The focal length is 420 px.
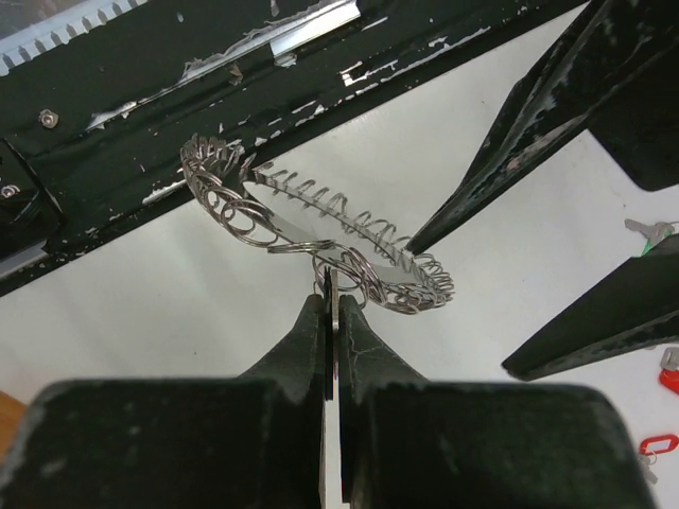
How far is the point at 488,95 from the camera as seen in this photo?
328 millimetres

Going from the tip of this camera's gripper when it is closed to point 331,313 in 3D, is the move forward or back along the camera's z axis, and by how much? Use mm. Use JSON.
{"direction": "back", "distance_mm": 28}

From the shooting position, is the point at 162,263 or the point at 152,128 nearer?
the point at 152,128

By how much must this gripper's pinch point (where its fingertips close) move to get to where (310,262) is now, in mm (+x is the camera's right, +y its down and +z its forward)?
(-21, -12, 181)

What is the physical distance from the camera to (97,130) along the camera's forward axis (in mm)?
280

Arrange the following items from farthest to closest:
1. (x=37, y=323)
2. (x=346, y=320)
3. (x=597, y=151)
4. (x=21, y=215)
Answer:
(x=597, y=151), (x=37, y=323), (x=21, y=215), (x=346, y=320)

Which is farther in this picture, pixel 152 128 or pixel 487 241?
pixel 487 241

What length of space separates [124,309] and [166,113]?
147 mm

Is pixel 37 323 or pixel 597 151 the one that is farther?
pixel 597 151

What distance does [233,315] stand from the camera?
32.8cm

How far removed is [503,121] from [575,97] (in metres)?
0.057

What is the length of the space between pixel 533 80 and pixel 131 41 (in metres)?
0.254

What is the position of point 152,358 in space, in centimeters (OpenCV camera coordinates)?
(-14.7, 8.1, 32.4)

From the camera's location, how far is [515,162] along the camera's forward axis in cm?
10.9

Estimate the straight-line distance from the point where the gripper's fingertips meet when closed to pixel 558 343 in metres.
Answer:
0.073

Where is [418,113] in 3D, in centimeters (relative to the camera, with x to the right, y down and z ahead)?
(6.2, -11.0, 32.1)

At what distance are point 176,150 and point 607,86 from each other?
268mm

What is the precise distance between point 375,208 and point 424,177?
48 mm

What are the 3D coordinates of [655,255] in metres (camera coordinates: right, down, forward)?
(0.098, 0.000, 0.128)

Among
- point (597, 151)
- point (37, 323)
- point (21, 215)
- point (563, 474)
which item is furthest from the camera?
point (597, 151)

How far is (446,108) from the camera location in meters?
0.324

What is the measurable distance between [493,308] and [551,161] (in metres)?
0.136

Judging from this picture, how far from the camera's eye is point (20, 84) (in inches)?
10.40

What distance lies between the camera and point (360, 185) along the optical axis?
325 millimetres

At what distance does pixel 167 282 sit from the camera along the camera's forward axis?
12.33 inches

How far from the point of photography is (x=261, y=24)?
0.928 ft

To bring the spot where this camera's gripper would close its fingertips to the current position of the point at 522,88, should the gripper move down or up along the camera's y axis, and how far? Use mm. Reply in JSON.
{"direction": "up", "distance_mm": 79}
